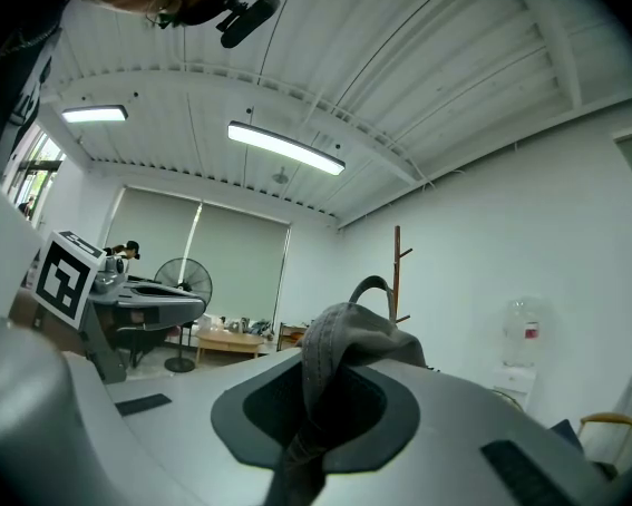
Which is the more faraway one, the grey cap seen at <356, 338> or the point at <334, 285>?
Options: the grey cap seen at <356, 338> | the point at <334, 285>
the point at <334, 285>
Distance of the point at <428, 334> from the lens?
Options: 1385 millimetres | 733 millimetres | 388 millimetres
1385 millimetres
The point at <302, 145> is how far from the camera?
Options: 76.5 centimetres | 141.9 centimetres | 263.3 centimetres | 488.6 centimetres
141.9 centimetres
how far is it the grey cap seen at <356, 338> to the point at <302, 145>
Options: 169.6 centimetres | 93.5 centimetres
169.6 centimetres
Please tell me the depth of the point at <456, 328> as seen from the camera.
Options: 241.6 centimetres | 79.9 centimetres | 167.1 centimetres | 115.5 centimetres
115.5 centimetres
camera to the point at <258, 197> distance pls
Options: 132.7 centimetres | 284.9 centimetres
284.9 centimetres
